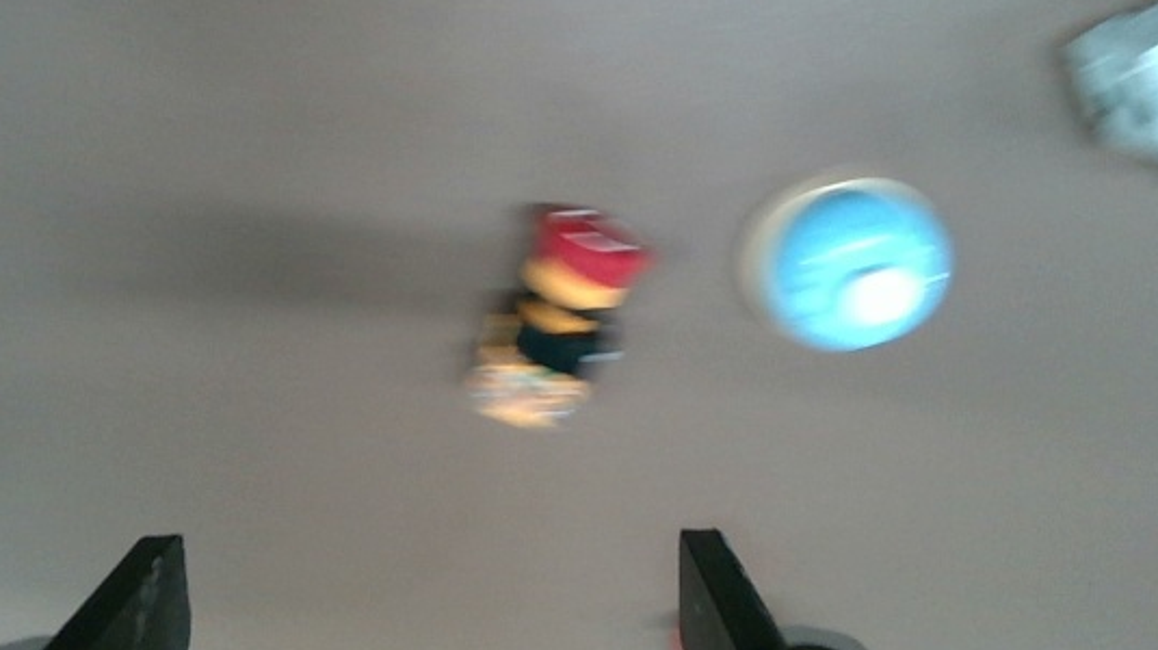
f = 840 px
The blue bell: how wide, in centimetres? Tell me briefly. -> Close to 8.2cm.
